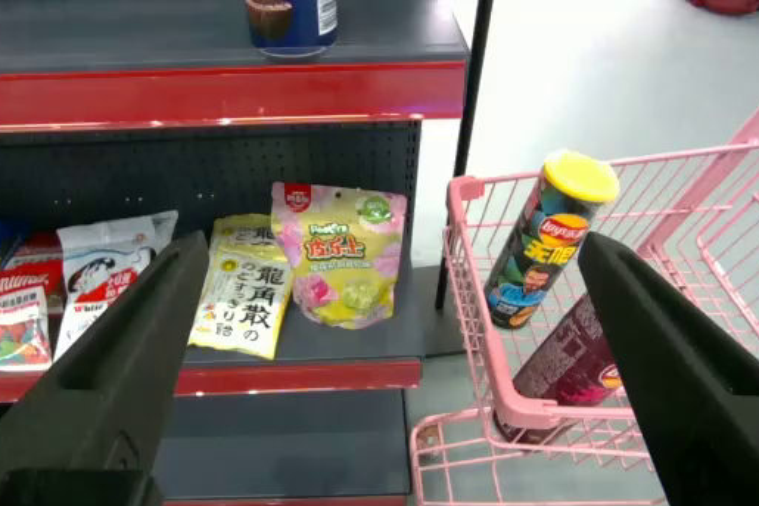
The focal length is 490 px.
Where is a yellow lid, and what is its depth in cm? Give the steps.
Position in the image: (582, 176)
Edge pixels: (544, 164), (619, 190)
Size in the image = √((619 - 544)² + (190 - 164)²) = 79 px
Real size ≈ 6.6 cm
Depth = focal length · real size / size in the image = 490 · 6.6 / 79 = 40.9 cm
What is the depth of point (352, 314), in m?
0.663
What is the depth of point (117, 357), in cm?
8.5
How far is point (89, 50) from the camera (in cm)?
36.4
